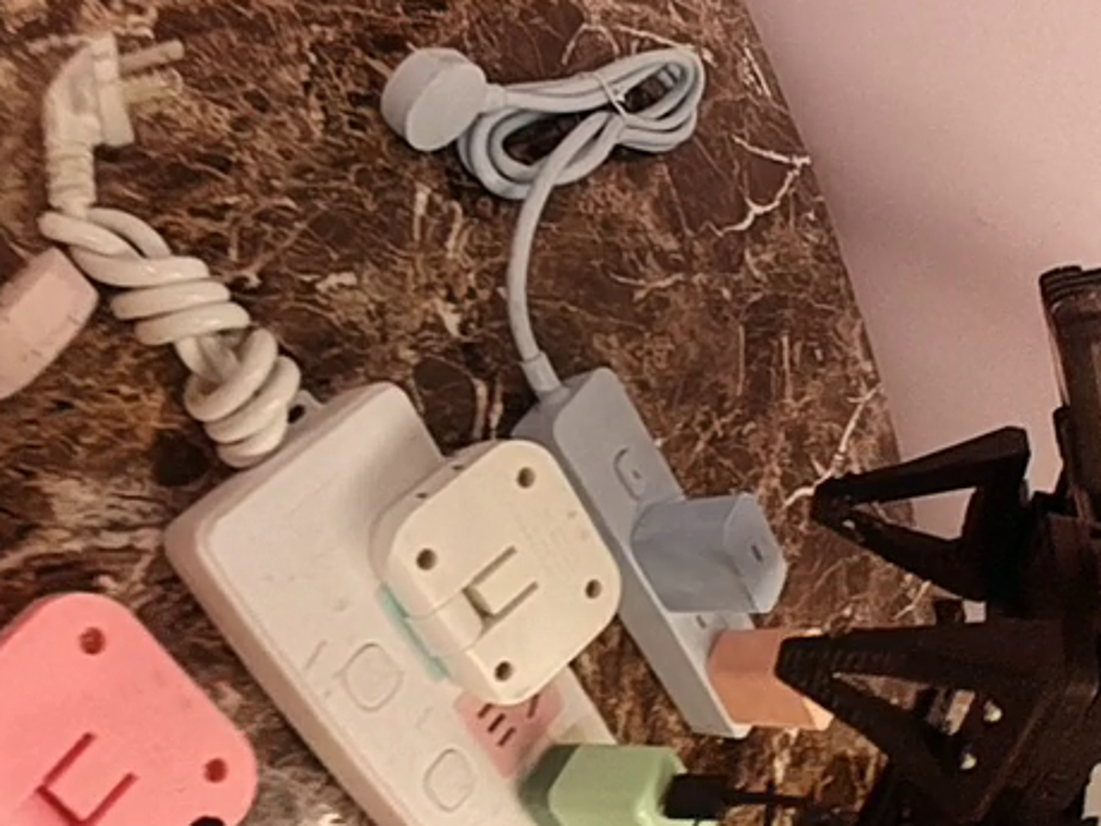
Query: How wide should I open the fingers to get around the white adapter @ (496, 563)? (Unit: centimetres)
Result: approx. 5.9 cm
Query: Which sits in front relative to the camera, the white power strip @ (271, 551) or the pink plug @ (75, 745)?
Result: the pink plug
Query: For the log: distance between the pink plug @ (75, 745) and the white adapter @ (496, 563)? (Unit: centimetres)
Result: approx. 11.8 cm
